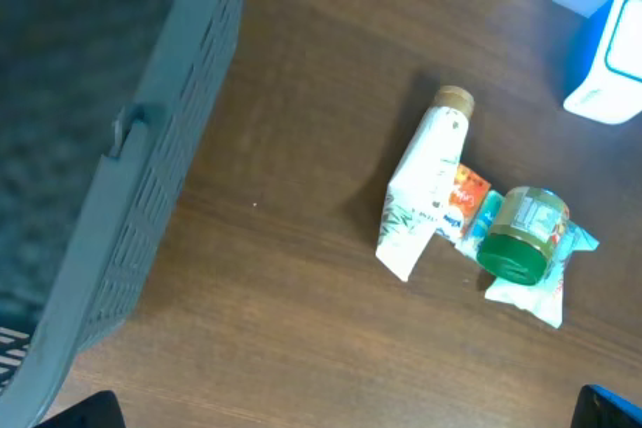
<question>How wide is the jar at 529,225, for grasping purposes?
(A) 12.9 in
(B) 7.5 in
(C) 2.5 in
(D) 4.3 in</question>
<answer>(C)</answer>
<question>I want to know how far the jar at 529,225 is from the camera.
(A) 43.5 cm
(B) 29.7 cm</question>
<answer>(A)</answer>
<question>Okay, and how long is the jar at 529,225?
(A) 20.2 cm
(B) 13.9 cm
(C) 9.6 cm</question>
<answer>(C)</answer>
